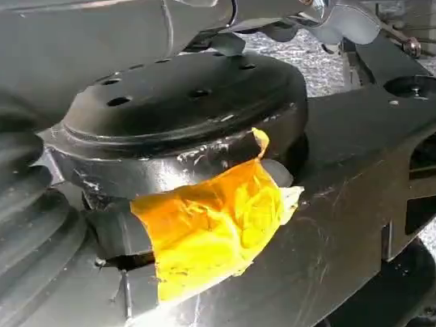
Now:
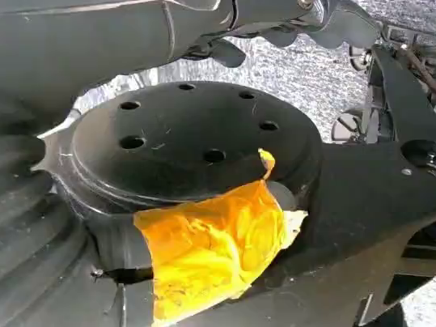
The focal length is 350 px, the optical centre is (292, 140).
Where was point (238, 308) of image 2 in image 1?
hidden
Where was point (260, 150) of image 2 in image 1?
moved
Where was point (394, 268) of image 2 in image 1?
[404, 188]
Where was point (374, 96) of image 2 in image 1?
[350, 63]
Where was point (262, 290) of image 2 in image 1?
hidden
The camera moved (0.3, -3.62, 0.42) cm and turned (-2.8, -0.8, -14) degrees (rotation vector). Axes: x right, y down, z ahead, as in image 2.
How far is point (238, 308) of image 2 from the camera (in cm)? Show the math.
Match in image 1: hidden, so can't triangulate
Depth by eye ≈ 13.3 cm
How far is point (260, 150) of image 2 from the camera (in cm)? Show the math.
Match in image 1: it moved, so can't triangulate
Depth by eye ≈ 13.0 cm
